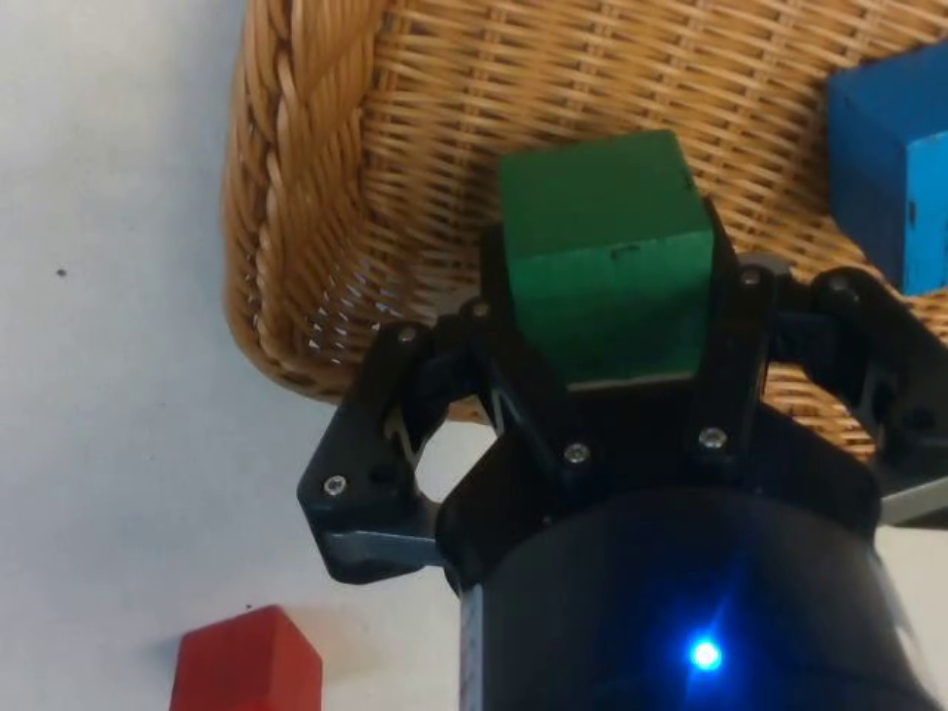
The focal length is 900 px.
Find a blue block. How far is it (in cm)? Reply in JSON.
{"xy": [896, 148], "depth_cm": 23.6}
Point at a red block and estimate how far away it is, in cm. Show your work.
Position in the image: (249, 667)
Opposite edges: (177, 658), (320, 658)
Size in the image = 320 - 177 = 143 px
Actual size ≈ 6.7 cm
Depth = focal length × actual size / size in the image = 900 × 6.7 / 143 = 42.2 cm
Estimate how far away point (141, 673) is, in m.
0.441
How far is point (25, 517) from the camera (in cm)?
37.0
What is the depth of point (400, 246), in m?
0.290
